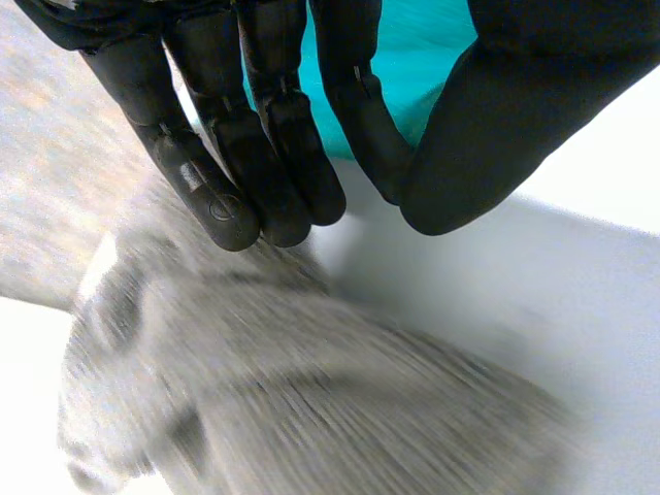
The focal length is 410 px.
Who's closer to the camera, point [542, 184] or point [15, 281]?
Pretty sure it's point [542, 184].
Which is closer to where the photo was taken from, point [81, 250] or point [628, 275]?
Pretty sure it's point [628, 275].
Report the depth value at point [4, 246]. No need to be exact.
Point [4, 246] sits about 52 cm away.
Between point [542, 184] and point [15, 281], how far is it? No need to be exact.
Roughly 64 cm.
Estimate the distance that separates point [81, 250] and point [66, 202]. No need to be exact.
It comes to 7 cm.
